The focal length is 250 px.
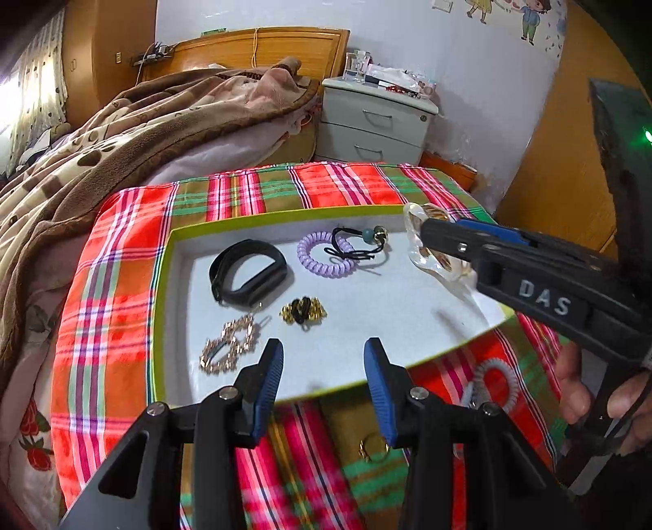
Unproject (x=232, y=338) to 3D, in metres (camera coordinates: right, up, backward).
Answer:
(-0.062, -0.041, -0.164)

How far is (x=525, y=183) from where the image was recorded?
2.975ft

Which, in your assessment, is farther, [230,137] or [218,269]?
[230,137]

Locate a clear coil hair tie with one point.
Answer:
(495, 379)

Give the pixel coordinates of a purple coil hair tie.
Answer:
(326, 261)

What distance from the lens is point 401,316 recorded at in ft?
0.646

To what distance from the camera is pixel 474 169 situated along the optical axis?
0.979 metres

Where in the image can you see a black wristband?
(248, 277)

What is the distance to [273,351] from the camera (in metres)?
0.108

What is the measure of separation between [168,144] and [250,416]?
0.516m

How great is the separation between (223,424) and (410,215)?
0.765 feet

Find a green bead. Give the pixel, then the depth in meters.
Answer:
(368, 235), 0.240 meters

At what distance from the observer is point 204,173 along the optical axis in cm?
42.7

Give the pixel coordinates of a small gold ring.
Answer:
(373, 446)

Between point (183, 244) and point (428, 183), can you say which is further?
point (428, 183)

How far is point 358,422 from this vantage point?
0.467 ft

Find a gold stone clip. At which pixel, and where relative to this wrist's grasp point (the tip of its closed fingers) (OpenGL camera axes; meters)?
(230, 346), offset (-0.063, -0.011, -0.031)

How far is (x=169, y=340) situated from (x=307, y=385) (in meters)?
0.099

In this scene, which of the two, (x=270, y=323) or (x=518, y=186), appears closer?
(x=270, y=323)

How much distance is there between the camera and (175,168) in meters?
0.374

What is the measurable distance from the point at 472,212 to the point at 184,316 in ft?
1.290

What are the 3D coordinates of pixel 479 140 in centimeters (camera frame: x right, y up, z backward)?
(81.2, 72.1, -95.6)

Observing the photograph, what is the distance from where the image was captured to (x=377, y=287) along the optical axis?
21.3 cm
